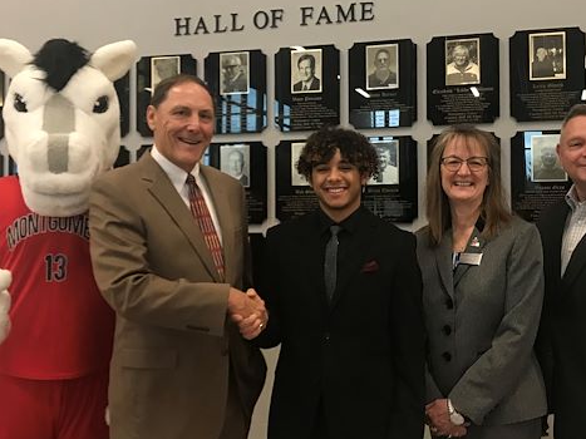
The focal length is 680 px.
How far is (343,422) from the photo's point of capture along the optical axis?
1734 millimetres

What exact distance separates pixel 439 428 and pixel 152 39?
75.9 inches

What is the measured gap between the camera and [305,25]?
266cm

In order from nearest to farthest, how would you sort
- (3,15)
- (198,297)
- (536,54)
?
1. (198,297)
2. (536,54)
3. (3,15)

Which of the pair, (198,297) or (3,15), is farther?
(3,15)

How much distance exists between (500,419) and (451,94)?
1.22 m

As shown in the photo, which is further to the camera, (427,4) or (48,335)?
(427,4)

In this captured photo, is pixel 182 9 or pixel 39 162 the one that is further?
pixel 182 9

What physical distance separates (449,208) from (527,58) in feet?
2.72

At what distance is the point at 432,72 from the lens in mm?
2492

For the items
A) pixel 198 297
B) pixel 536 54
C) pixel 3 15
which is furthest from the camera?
pixel 3 15

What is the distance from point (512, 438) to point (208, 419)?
2.56 ft

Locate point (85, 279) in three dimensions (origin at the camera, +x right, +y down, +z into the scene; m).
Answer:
(-0.58, 0.17, 1.93)

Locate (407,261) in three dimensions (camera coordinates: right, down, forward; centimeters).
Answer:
(30, 11, 178)

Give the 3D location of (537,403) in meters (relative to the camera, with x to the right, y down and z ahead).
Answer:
(0.64, 0.48, 1.75)

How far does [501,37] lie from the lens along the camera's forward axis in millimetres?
2444

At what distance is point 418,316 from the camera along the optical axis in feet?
5.74

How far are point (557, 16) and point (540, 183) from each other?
60 cm

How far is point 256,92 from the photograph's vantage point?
2687 millimetres

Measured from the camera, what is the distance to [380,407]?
5.71ft

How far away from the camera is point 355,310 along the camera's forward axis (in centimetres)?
174

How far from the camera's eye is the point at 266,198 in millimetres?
2676

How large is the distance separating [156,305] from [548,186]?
1.48 meters
